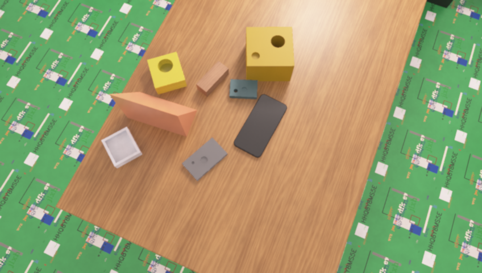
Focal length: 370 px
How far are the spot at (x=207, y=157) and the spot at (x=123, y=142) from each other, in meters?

0.200

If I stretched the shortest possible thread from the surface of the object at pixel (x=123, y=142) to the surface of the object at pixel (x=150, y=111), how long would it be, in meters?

0.026

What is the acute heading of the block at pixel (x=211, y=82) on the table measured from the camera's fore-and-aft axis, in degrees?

39

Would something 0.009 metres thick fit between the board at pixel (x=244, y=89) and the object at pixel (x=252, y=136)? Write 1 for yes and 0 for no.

0

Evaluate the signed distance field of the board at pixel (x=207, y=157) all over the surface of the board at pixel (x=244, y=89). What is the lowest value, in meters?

0.111

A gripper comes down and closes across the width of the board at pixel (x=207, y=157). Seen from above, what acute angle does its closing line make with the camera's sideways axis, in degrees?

47

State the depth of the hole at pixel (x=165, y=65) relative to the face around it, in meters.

0.022

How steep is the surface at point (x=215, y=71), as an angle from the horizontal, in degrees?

0

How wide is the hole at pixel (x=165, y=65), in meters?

0.037

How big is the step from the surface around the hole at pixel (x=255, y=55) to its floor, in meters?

0.007

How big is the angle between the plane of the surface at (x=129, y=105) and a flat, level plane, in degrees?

90

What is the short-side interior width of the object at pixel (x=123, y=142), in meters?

0.053

